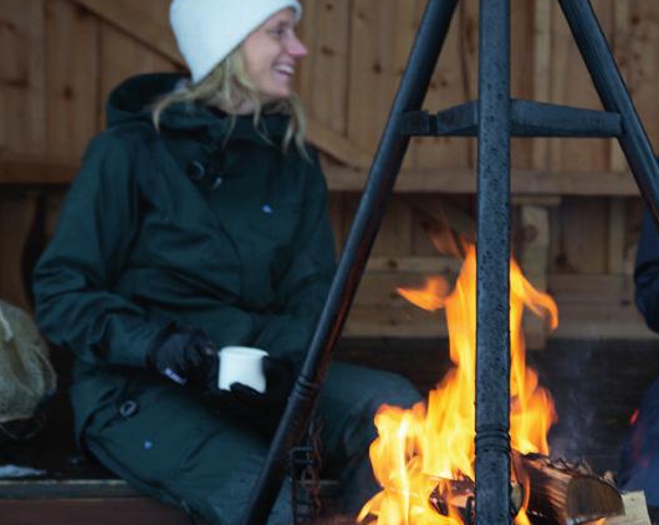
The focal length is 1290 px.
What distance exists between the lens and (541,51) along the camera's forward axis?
641 centimetres

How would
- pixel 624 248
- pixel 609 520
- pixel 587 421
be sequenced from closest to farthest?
pixel 609 520, pixel 587 421, pixel 624 248

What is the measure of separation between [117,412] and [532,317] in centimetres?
337

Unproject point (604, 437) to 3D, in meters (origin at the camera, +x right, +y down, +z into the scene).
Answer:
(0.80, 0.51, 3.71)

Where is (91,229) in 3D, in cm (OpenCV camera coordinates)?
(-55, -8, 305)

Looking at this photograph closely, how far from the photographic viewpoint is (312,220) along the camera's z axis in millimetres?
3479

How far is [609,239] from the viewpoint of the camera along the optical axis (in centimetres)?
673

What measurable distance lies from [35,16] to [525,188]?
258 centimetres

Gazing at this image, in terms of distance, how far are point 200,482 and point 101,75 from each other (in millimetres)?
4011

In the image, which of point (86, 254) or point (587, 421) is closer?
point (86, 254)

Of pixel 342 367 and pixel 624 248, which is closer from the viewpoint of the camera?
pixel 342 367

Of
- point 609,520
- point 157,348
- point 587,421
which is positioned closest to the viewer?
point 609,520

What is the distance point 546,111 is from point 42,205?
4494mm

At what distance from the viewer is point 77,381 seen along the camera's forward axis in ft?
10.2

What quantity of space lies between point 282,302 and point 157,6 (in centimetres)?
348

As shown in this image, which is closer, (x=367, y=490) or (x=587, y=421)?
(x=367, y=490)

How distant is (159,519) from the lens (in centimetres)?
313

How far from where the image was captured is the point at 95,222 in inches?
120

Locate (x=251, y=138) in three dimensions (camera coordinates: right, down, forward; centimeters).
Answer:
(-20, -32, 331)

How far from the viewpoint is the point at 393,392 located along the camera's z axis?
10.3 feet

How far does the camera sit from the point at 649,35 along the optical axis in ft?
21.5

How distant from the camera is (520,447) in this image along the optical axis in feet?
8.07

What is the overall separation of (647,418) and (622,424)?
82 centimetres
